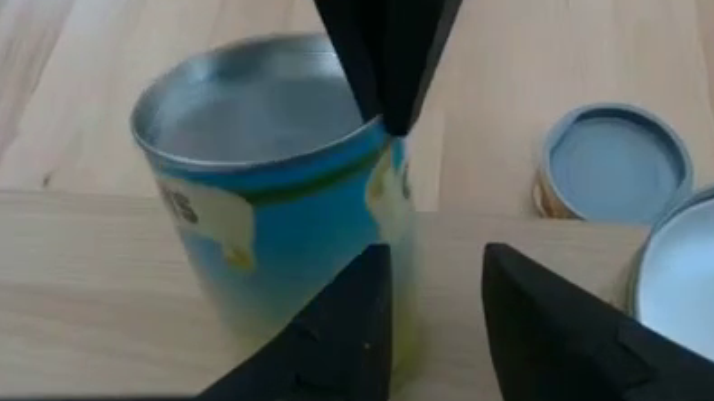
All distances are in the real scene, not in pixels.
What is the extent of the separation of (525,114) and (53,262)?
231 mm

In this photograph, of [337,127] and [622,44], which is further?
[622,44]

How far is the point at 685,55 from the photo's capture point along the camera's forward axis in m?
0.309

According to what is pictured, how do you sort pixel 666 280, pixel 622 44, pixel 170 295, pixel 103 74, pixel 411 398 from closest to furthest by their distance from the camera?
pixel 666 280, pixel 411 398, pixel 170 295, pixel 622 44, pixel 103 74

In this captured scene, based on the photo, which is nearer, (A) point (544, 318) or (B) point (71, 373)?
(A) point (544, 318)

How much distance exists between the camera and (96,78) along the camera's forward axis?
342 millimetres

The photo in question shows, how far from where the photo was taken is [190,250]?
0.495 ft

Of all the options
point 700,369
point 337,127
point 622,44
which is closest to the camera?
point 700,369

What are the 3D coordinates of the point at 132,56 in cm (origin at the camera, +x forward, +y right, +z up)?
(34.6, -13.1, 8.4)

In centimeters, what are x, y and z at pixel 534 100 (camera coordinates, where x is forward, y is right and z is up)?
(30.7, 9.5, 5.4)

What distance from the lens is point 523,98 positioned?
1.010ft

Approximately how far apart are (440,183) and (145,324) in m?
0.148

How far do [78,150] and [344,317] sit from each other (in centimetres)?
29.1

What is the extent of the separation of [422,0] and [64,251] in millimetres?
201

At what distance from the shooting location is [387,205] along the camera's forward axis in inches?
5.72

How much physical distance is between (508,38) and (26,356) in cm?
27.6

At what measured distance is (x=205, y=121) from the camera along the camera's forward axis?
0.158m

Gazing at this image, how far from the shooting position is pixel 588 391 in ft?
0.212

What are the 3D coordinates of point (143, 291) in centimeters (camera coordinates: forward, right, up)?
(23.8, -8.4, -3.6)

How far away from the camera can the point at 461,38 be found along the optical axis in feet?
1.075

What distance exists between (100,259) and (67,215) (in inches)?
1.07

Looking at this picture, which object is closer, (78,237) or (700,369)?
(700,369)

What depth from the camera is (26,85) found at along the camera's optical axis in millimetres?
345
